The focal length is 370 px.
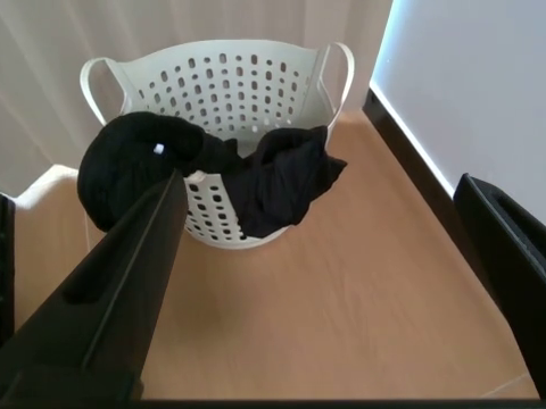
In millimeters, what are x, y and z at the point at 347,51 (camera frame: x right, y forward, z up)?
(126, 614, 257)

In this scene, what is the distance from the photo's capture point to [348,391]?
2.279 ft

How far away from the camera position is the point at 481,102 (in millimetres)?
689

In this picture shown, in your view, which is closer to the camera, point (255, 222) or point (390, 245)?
point (255, 222)

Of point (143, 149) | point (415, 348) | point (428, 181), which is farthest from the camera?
point (428, 181)

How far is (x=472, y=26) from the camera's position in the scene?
0.66m

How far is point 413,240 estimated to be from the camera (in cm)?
87.8

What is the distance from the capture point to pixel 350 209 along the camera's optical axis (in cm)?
93.0

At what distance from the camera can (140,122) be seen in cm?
59.9

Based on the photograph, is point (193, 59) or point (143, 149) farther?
point (193, 59)

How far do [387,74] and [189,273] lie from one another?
0.71 meters

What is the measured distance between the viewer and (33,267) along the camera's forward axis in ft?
2.79

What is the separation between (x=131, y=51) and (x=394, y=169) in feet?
2.29

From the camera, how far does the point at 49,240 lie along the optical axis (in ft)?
2.92

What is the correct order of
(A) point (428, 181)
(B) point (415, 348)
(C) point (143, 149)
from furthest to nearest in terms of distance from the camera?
1. (A) point (428, 181)
2. (B) point (415, 348)
3. (C) point (143, 149)

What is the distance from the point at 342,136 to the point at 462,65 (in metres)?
0.41

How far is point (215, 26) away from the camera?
0.77 m

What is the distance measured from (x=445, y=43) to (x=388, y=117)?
282 millimetres

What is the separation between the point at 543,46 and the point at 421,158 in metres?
0.40

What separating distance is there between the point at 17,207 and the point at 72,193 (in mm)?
126

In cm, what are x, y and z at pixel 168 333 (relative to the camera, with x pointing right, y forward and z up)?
(-21.1, 76.4, -26.3)

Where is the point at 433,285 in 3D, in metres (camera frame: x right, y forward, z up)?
(0.363, 0.812, -0.184)
